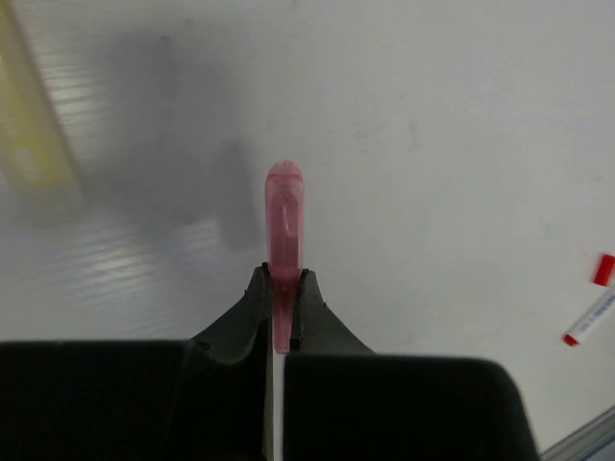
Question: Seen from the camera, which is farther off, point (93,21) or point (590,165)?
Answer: point (590,165)

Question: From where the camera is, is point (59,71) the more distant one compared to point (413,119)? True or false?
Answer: false

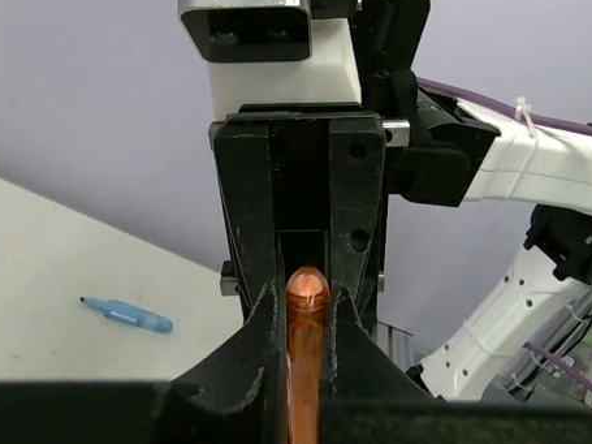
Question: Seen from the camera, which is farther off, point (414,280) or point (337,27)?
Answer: point (414,280)

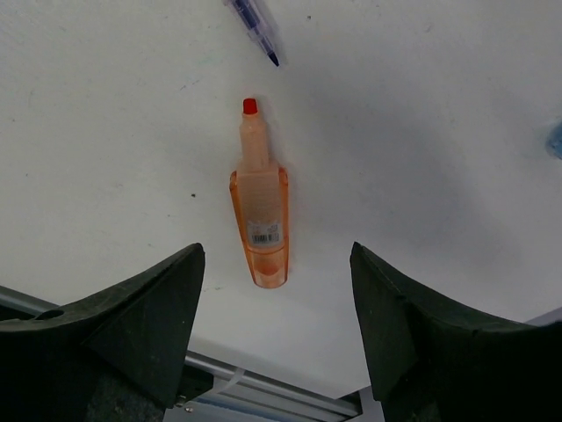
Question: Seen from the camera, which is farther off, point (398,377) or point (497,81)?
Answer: point (497,81)

